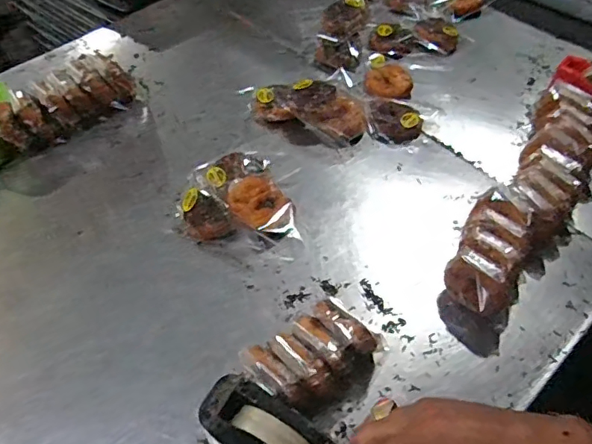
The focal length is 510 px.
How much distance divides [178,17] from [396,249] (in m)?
0.831

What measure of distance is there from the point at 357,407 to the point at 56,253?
52.8 centimetres

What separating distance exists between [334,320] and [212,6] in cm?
93.0

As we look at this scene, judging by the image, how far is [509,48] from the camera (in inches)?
41.35

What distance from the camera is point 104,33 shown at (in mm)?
1211

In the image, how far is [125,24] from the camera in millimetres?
1269

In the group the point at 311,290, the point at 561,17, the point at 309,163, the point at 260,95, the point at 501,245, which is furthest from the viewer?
the point at 561,17

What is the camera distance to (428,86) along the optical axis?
0.982 m

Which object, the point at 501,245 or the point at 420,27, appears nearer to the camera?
the point at 501,245

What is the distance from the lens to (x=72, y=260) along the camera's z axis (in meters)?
0.831

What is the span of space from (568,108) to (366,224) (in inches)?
14.85

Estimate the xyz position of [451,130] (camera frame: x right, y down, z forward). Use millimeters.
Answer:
(290, -170, 926)

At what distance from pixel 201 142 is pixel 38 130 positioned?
28.2 centimetres

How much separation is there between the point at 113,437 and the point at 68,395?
3.59 inches

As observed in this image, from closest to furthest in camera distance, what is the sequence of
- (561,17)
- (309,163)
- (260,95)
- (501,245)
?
1. (501,245)
2. (309,163)
3. (260,95)
4. (561,17)

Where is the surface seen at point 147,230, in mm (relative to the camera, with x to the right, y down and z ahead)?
(-237, 14, 845)

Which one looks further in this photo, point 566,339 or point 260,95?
point 260,95

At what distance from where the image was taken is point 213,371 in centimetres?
69.2

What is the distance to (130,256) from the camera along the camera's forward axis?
822mm

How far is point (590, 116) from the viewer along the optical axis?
79.1 cm

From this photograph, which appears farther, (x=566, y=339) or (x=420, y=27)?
(x=420, y=27)

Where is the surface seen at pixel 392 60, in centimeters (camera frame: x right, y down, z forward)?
(19.7, -33.0, 101.9)

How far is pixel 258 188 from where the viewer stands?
82.8 centimetres
